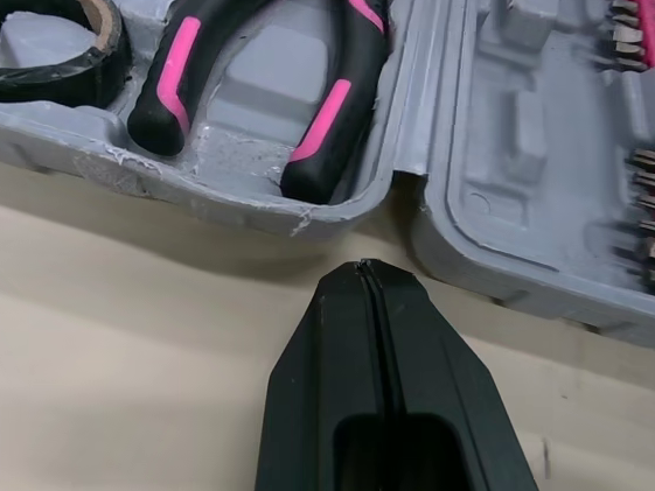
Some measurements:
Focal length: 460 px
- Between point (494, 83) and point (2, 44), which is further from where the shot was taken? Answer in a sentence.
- That's point (494, 83).
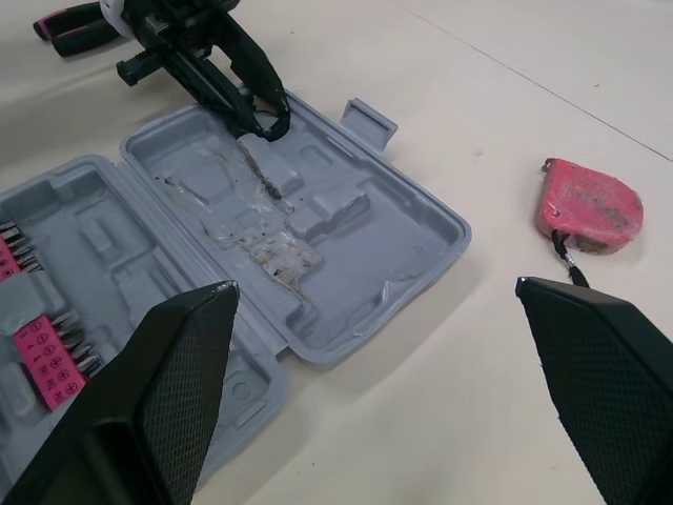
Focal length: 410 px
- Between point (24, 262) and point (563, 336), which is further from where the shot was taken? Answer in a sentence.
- That's point (24, 262).
